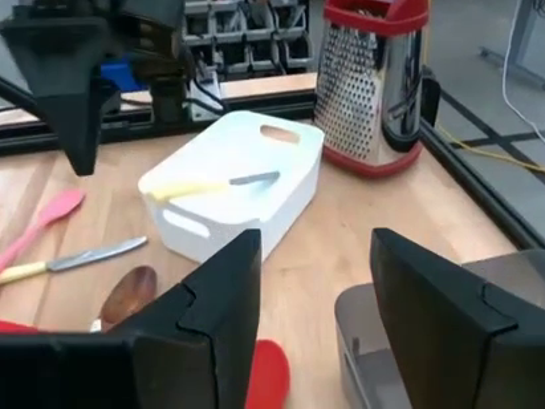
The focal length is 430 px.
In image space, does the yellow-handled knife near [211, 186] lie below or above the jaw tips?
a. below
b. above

b. above

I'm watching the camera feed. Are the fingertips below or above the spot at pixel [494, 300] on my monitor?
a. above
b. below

a. above

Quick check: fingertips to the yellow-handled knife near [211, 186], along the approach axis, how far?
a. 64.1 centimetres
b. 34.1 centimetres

b. 34.1 centimetres

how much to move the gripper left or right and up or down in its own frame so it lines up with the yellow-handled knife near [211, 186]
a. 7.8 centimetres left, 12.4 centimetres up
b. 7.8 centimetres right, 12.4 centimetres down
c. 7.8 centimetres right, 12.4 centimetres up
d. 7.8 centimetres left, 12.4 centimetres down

d. 7.8 centimetres left, 12.4 centimetres down

